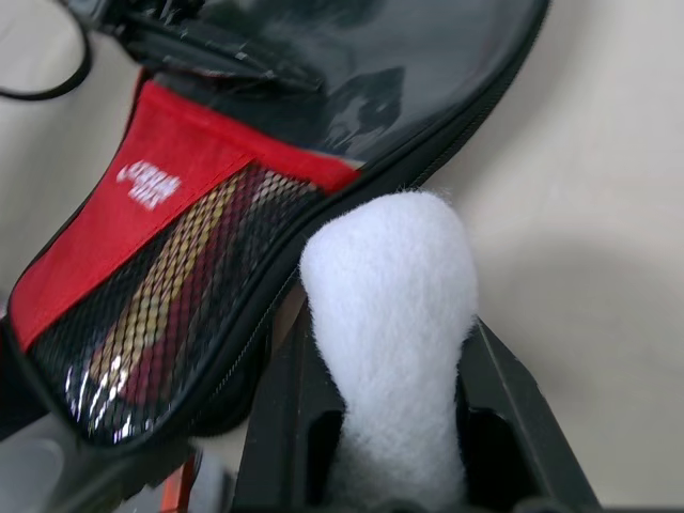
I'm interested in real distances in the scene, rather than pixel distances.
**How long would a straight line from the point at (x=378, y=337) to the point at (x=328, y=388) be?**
1.1 cm.

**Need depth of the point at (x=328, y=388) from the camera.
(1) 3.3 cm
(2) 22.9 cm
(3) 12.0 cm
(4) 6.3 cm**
(4)

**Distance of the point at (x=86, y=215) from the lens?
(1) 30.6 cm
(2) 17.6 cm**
(2)

